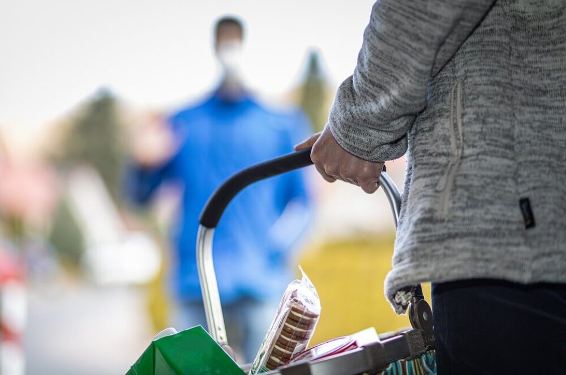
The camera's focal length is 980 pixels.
Prompt: I'm wondering whether the blurred man in blue jacket is less wide than 0.77 meters.
(1) Yes (2) No
Response: 1

Prompt: camera to the white face mask distance pls
(1) 1.78 meters (2) 7.73 meters (3) 2.91 meters (4) 4.74 meters
Response: 3

Prompt: How much length does the jacket zipper have?
(1) 0.26 meters (2) 0.18 meters (3) 0.12 meters
Response: 2

Prompt: Distance from camera: which is greater, the jacket zipper or the blurred man in blue jacket?
(1) the blurred man in blue jacket (2) the jacket zipper
Response: 1

